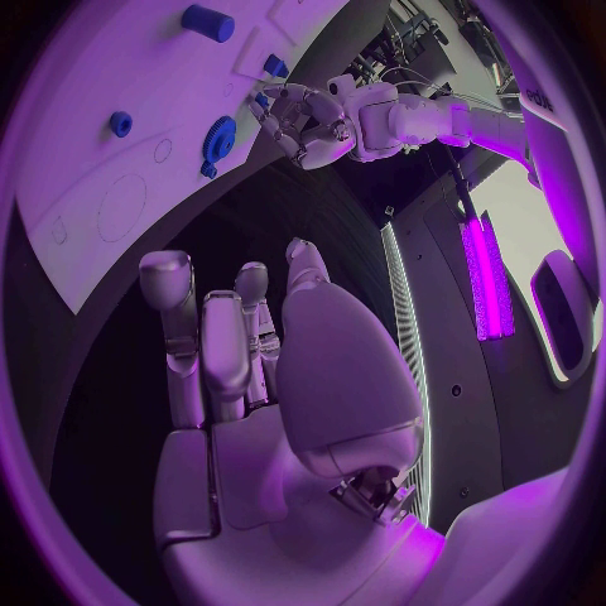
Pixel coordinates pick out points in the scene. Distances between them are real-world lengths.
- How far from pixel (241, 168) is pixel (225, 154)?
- That's roughly 194 mm.
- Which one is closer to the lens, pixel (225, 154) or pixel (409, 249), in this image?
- Looks like pixel (225, 154).
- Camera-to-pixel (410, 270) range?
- Maybe 1953 mm.
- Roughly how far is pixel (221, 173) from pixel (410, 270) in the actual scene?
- The distance is about 2352 mm.
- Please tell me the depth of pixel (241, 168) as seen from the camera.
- Somewhere near 367 mm.
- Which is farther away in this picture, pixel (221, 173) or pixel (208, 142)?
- I think pixel (221, 173).
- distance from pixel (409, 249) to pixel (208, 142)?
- Somewhere around 2613 mm.
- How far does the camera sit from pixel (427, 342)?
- That's 1421 mm.
